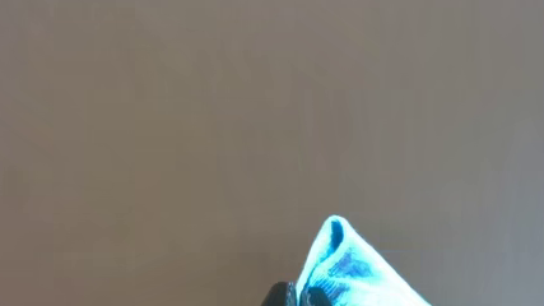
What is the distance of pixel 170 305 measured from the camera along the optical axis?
0.386 metres

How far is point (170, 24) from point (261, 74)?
0.201ft

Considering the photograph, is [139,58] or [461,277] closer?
[139,58]

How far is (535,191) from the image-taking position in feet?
0.999

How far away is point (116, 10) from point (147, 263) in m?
0.208

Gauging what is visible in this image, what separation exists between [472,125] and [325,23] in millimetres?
125

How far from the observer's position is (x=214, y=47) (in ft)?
0.837

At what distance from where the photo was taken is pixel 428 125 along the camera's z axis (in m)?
0.278

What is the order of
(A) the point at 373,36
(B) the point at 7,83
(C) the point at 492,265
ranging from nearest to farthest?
(A) the point at 373,36 < (B) the point at 7,83 < (C) the point at 492,265

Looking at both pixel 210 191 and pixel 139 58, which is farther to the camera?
pixel 210 191

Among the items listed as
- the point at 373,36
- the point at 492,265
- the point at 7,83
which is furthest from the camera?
the point at 492,265

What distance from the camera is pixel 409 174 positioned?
0.299 m

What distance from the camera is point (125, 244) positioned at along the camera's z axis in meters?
0.346

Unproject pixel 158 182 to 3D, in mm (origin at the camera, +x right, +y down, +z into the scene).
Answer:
(-83, 22, 311)

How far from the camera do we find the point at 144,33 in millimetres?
253

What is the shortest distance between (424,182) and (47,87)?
267mm

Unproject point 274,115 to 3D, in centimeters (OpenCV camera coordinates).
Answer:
(0.2, -2.5, 27.8)

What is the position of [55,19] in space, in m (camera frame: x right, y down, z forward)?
(-0.127, -0.078, 0.252)

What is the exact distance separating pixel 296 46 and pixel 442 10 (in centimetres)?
8.9

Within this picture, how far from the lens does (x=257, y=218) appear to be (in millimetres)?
327

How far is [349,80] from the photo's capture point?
0.264 metres

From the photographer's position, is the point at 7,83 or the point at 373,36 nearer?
the point at 373,36

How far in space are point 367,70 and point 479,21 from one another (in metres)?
0.072
